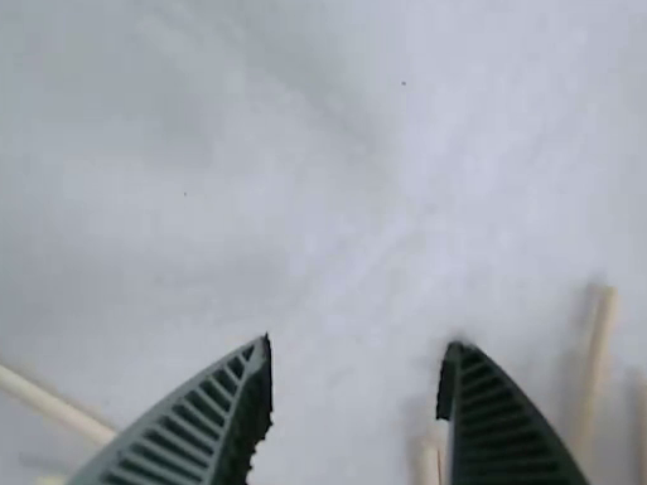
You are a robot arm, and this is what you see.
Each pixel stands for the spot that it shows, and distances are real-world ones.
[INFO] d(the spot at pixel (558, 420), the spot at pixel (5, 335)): 17 cm
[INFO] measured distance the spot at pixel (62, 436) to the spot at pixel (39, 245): 6 cm
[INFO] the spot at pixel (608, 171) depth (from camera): 17 cm
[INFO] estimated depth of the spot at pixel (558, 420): 18 cm
